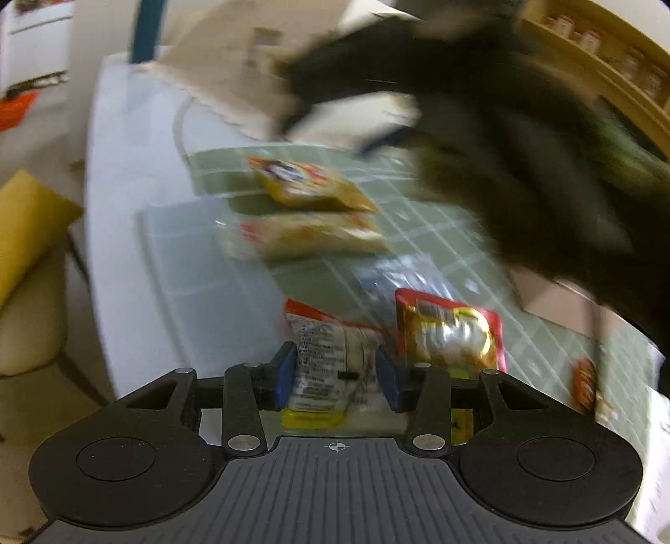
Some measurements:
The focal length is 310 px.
Looking at the spot at (412, 431) and the spot at (225, 348), what sits nearer the lens is the spot at (412, 431).
The vector from the spot at (235, 100) to the spot at (400, 262) has a length of 320mm.
The depth of the spot at (378, 195) is 328mm.
Of the spot at (235, 100) and the spot at (357, 345), the one sitting further away is the spot at (235, 100).
The spot at (412, 431) and the spot at (357, 345) are 84mm apart.
Taking depth into account, the spot at (378, 195) and the spot at (225, 348) are 234mm apart.
For the spot at (133, 218) versus the spot at (400, 262), closer to the camera is the spot at (133, 218).
